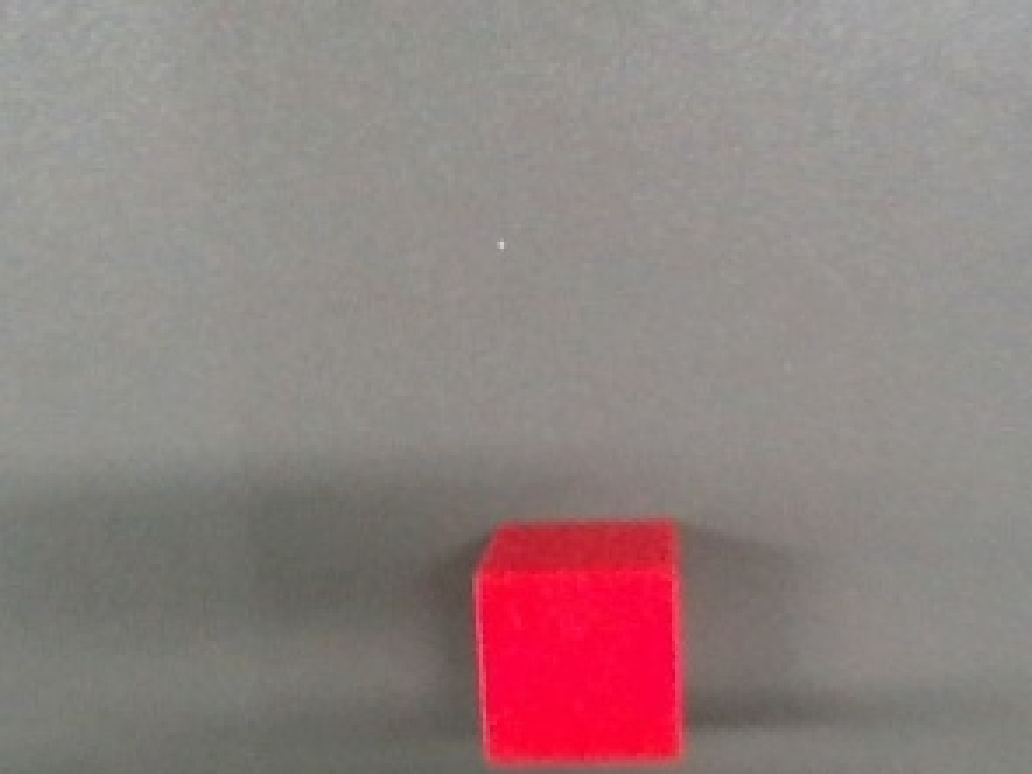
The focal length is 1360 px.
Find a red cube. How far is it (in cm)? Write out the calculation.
Pixel: (575, 604)
Opposite edges: (481, 645), (680, 640)
Size in the image = √((680 - 481)² + (645 - 640)²) = 199 px
True size ≈ 3.3 cm
Depth = focal length · true size / size in the image = 1360 · 3.3 / 199 = 22.6 cm
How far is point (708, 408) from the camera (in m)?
0.26
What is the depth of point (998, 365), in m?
0.26
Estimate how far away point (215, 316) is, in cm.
25.9
